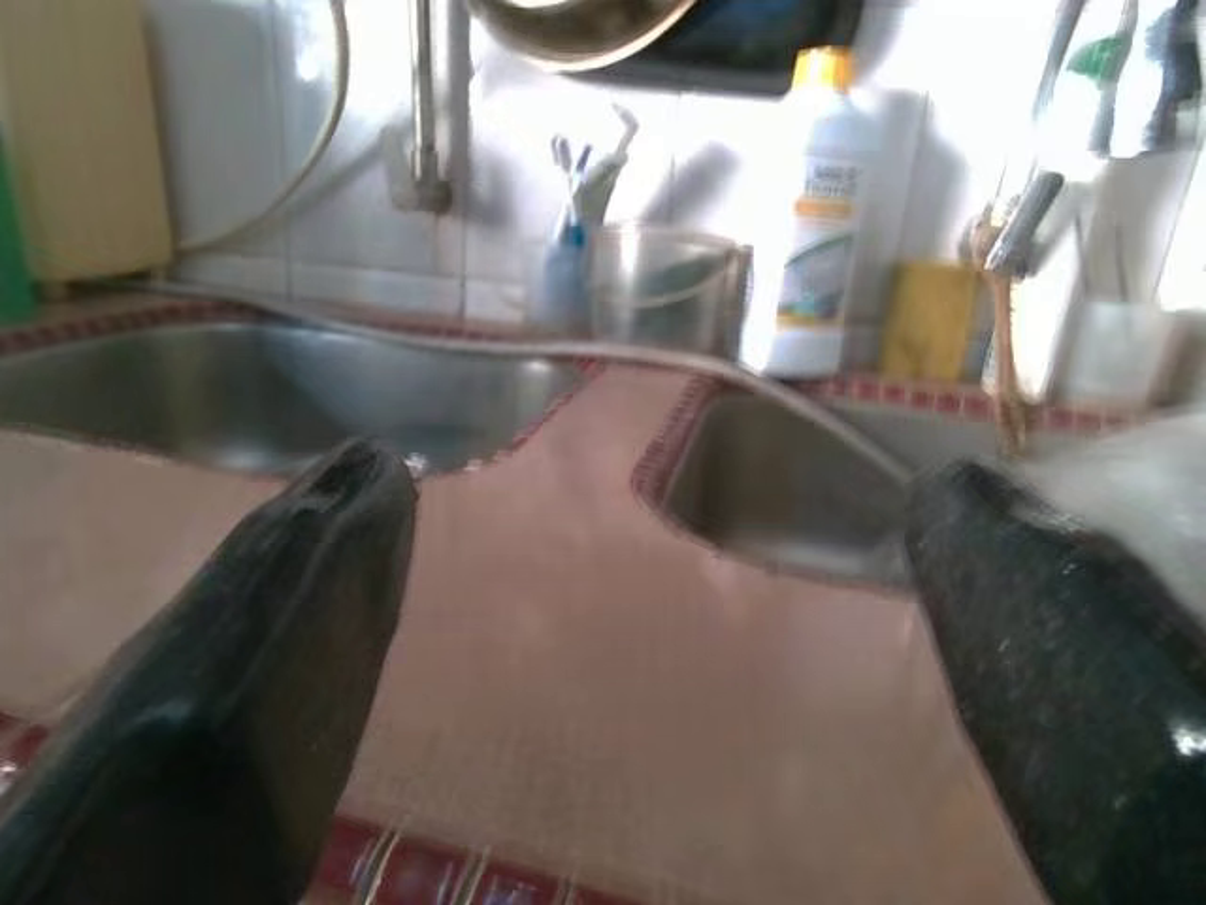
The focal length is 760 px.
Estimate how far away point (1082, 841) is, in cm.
6.7
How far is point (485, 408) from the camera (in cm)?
65.1
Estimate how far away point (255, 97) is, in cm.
71.4
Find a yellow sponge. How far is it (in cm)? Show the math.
Position in the image: (933, 321)
Edges: (921, 380), (939, 262)
Apparent span = √((939 - 921)² + (380 - 262)²) = 119 px
Physical span ≈ 9.1 cm
Depth = focal length · physical span / apparent span = 760 · 9.1 / 119 = 58.1 cm
